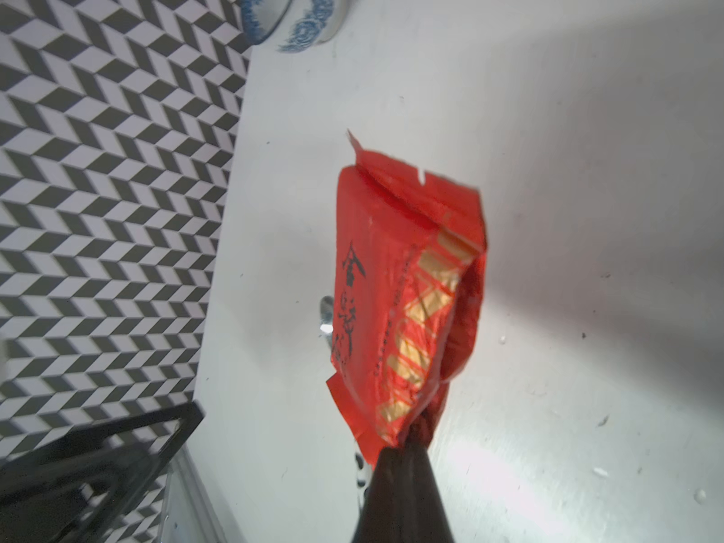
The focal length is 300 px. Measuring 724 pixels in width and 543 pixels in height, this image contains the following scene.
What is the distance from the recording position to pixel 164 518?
0.526 m

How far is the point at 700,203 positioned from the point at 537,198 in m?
0.058

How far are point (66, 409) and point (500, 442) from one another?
0.589m

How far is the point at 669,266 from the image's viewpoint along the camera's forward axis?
0.120 metres

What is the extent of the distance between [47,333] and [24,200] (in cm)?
16.4

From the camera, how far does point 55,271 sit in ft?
1.288

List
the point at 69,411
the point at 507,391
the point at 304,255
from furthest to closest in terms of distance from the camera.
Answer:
1. the point at 69,411
2. the point at 304,255
3. the point at 507,391

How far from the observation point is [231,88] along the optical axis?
1.485 feet

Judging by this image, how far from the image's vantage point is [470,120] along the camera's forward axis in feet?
0.609

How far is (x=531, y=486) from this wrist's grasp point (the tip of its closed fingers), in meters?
0.102

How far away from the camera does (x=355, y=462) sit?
228mm

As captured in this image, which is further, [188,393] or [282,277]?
[188,393]

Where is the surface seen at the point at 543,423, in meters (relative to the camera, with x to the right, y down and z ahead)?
(0.087, 0.068, 0.144)

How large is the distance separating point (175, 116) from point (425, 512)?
513mm

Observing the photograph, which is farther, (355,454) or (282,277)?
(282,277)

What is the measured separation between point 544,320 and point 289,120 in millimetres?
304

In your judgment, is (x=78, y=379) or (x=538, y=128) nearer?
(x=538, y=128)

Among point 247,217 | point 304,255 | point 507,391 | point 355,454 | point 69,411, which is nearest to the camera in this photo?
point 507,391

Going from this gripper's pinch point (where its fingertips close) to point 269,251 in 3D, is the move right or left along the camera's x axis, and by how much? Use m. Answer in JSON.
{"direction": "left", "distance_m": 0.109}

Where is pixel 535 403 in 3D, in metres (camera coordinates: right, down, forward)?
(0.085, 0.060, 0.147)

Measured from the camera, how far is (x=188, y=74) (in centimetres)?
42.0

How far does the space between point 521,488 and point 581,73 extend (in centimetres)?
19.2

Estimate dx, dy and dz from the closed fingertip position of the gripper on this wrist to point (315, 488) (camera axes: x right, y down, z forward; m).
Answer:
(-0.047, 0.121, 0.166)

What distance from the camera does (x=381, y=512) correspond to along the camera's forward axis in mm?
66

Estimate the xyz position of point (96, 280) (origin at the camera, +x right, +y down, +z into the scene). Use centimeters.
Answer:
(-36.6, 1.2, 42.3)

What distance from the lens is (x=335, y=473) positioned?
243 millimetres

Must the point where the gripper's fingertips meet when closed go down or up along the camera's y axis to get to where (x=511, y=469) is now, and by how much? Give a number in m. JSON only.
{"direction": "down", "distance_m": 0.042}
